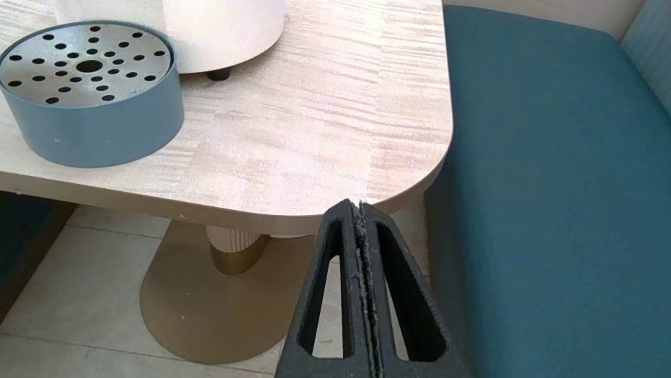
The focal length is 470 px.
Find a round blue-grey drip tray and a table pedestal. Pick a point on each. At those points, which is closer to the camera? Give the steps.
Round blue-grey drip tray: at (88, 78), depth ≈ 31.5 cm
Table pedestal: at (215, 313), depth ≈ 109.6 cm
Comparison: 31.5 < 109.6
Closer to the camera: round blue-grey drip tray
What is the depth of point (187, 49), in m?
0.381
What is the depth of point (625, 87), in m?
1.061
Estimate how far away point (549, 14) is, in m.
1.310
